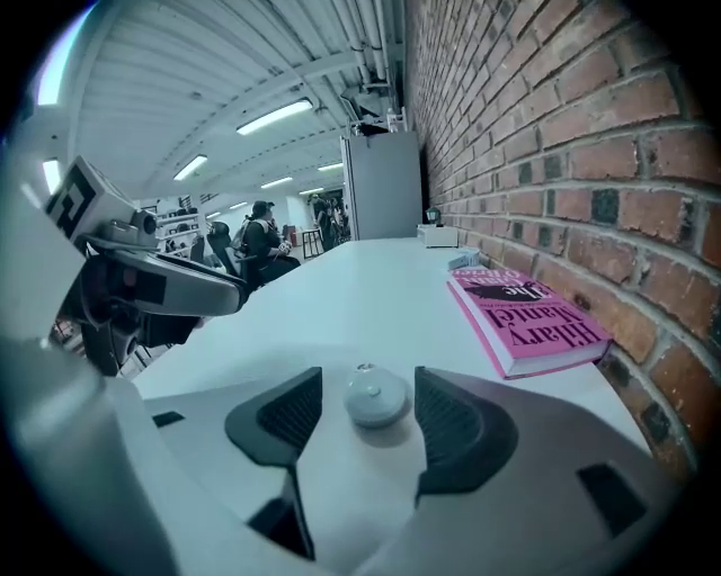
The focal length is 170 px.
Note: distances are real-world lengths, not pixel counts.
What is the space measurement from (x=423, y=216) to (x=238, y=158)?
479.4 centimetres

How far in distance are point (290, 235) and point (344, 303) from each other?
470.7cm

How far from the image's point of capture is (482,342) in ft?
0.547

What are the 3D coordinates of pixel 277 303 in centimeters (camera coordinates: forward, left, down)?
(32.6, 18.1, 3.4)

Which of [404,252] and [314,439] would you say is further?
[404,252]

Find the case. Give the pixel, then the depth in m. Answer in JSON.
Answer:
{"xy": [375, 401], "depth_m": 0.117}

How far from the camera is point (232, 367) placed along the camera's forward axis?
0.165 meters

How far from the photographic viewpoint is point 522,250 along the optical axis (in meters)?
0.269

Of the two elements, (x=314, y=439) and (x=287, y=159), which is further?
(x=287, y=159)

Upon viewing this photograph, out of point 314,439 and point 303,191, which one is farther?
point 303,191

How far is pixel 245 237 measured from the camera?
1363mm

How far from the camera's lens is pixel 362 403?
0.116m

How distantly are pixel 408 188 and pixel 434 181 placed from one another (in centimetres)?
19.6

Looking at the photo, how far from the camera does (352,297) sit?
31.7 cm

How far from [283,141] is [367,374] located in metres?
4.568

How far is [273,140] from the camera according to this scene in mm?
2712

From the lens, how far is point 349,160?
1049 mm

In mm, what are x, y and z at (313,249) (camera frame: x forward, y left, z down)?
(4052, 1284, -930)
